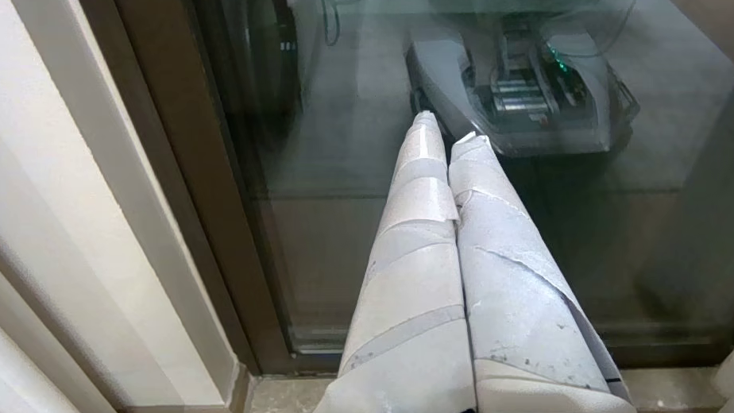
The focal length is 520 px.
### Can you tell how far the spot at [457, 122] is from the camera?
0.656 meters

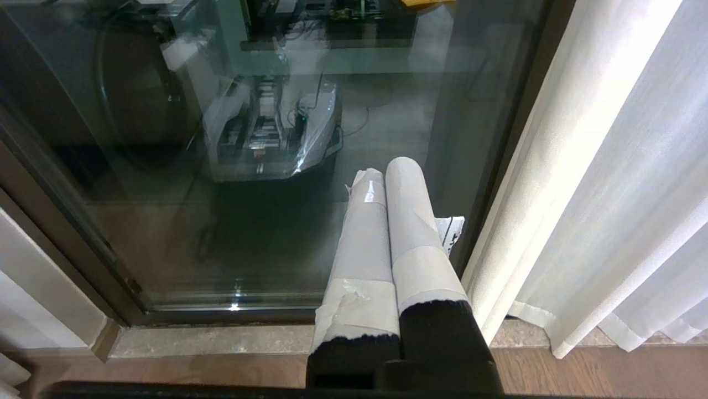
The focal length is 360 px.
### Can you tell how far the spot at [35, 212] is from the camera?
0.717 meters

